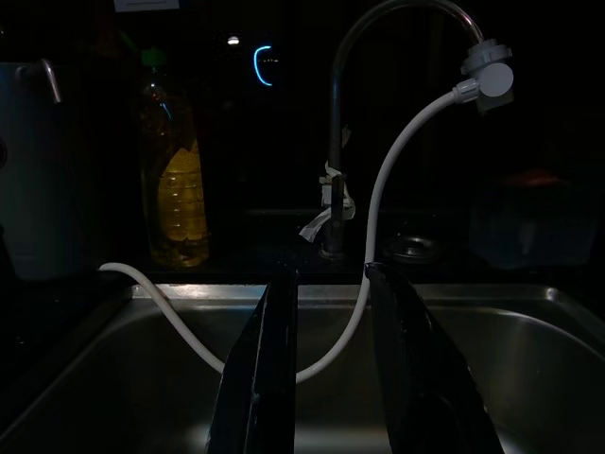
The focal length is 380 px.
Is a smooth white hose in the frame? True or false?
True.
